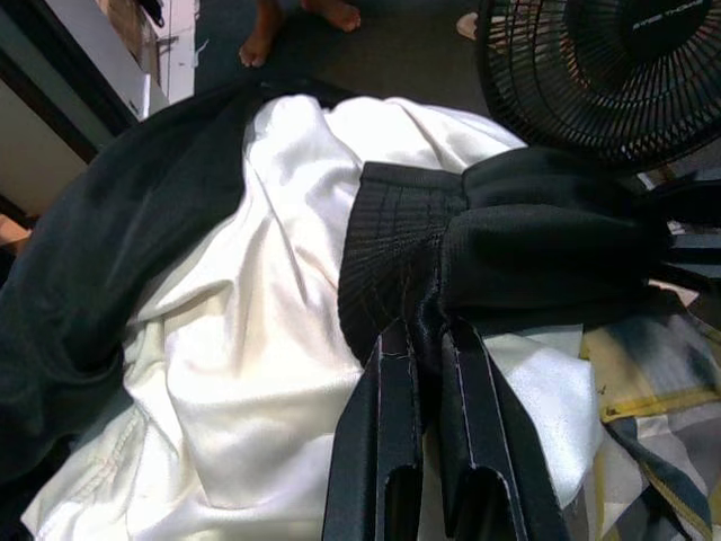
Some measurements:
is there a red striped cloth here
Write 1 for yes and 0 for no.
0
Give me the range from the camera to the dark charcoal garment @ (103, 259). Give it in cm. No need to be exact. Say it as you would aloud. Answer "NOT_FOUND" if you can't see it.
Seventeen centimetres
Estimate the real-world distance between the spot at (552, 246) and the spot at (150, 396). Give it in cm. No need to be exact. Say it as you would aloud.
Fourteen centimetres
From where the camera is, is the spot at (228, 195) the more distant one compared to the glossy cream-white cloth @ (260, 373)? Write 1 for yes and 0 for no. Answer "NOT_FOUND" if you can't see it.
1
